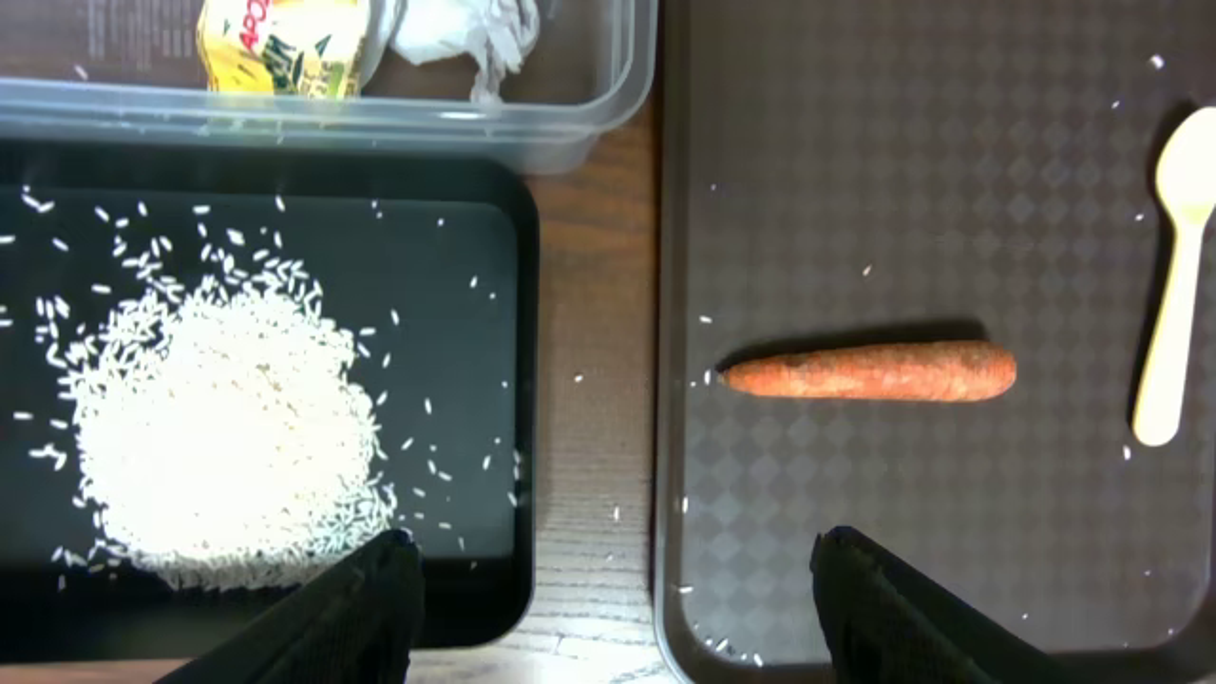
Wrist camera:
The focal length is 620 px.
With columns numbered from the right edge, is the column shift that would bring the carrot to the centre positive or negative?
Positive.
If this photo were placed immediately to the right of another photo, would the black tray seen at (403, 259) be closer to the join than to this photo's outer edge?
Yes.
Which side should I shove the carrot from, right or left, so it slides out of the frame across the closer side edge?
Left.
